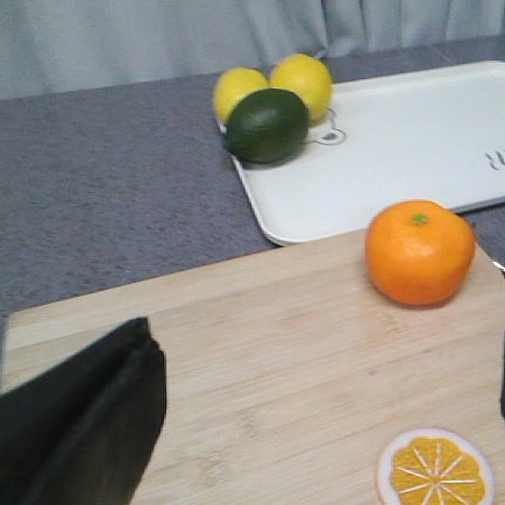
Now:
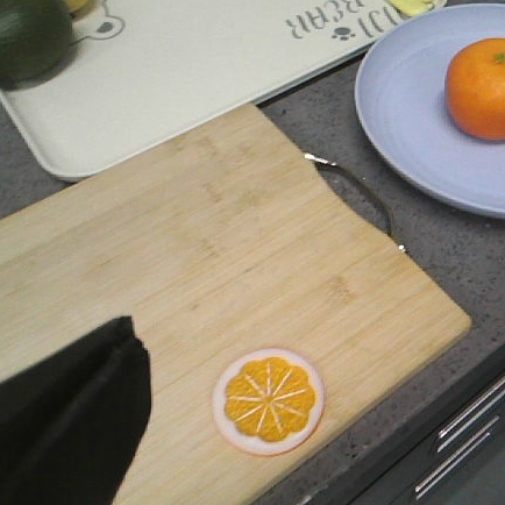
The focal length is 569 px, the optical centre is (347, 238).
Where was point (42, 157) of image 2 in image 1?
[262, 222]
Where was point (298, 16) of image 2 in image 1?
[497, 152]
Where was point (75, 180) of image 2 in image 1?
[284, 244]
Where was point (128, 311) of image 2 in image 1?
[312, 361]
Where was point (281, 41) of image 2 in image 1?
[478, 168]
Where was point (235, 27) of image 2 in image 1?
[438, 152]
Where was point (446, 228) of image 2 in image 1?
out of view
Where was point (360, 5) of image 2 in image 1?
out of view
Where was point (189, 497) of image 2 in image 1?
out of view
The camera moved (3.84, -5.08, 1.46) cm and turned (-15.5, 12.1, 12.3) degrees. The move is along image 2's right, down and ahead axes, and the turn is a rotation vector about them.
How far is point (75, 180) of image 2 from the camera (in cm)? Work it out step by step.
In image 1: (284, 244)
Lens distortion: small
With the camera's turn undone = (284, 244) rotated by (15.5, -12.1, -12.3) degrees = (139, 112)
Disparity in y = 112 − 180 = -68 px
Pixels from centre = 112 − 238 = -126 px
Depth = (focal length × move down − pixels from centre × move ahead) ÷ disparity = (569 × (-5.08) − (-126) × 1.46) ÷ (-68) = (-2890.52 − (-183.96)) ÷ (-68) = -2706.56 ÷ (-68) = 39.8 cm
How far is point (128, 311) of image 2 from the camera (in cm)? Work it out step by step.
In image 1: (312, 361)
Lens distortion: small
With the camera's turn undone = (312, 361) rotated by (15.5, -12.1, -12.3) degrees = (202, 225)
Disparity in y = 225 − 311 = -86 px
Pixels from centre = 225 − 238 = -13 px
Depth = (focal length × move down − pixels from centre × move ahead) ÷ disparity = (569 × (-5.08) − (-13) × 1.46) ÷ (-86) = (-2890.52 − (-18.98)) ÷ (-86) = -2871.54 ÷ (-86) = 33.4 cm
